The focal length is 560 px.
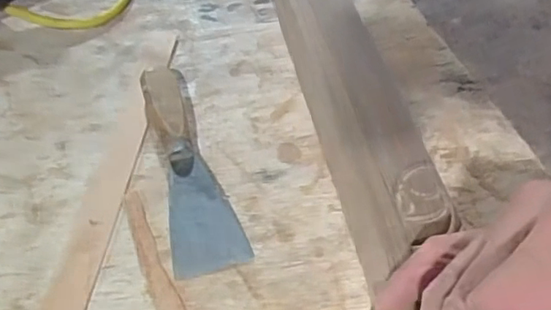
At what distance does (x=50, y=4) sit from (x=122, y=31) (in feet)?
0.27

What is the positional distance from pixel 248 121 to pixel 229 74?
53 mm

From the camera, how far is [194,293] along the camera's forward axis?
31.8 cm

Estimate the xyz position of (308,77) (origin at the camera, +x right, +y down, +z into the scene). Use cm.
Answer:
(2.3, -5.4, 39.0)

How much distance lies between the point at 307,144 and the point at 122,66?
165 millimetres

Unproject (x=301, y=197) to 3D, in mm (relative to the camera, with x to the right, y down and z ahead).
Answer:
(17, 28, 363)

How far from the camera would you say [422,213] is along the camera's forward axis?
0.31m

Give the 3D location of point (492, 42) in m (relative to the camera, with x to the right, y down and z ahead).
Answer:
(0.761, -0.394, 1.972)

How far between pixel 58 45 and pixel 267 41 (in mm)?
173

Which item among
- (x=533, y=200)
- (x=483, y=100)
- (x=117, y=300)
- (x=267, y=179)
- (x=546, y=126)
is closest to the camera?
(x=533, y=200)

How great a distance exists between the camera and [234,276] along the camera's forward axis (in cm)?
32.5

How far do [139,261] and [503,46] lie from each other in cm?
189.7

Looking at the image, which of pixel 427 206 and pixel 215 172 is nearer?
pixel 427 206

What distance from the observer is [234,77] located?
43.8 cm

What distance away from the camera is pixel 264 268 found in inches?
12.96

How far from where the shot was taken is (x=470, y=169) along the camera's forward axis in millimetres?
381

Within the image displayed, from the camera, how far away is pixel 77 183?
36.8 centimetres

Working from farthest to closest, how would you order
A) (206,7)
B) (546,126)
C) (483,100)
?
(546,126) → (206,7) → (483,100)

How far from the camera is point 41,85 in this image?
433 mm

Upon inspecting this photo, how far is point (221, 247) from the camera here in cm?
33.5

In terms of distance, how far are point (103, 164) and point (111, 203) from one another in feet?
0.12

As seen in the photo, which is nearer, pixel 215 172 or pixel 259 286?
pixel 259 286

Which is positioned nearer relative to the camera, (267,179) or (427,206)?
(427,206)
